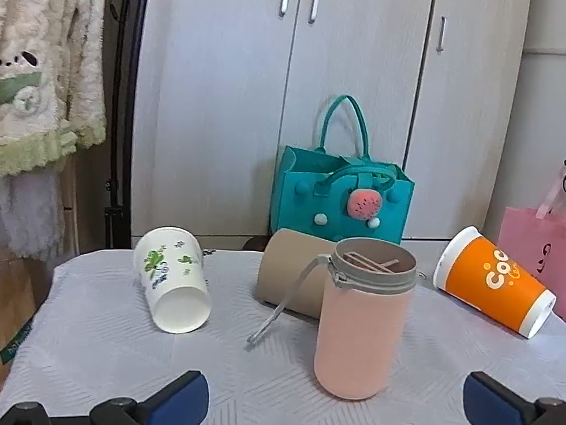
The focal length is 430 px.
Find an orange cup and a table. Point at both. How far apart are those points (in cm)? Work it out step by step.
Orange cup: at (497, 283), depth ≈ 45.3 cm
Table: at (269, 422), depth ≈ 28.2 cm
Gap across the image ≈ 24.4 cm
Depth gap = 45.3 - 28.2 = 17.1 cm
Total distance = sqrt(gap across the image^2 + depth gap^2) = sqrt(24.4^2 + 17.1^2) = 29.8 cm
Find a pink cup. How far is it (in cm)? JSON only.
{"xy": [361, 324], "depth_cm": 28.2}
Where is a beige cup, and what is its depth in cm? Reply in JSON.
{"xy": [292, 275], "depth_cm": 38.8}
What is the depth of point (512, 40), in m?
1.055
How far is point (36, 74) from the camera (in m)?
0.490
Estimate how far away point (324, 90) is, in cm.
95.6
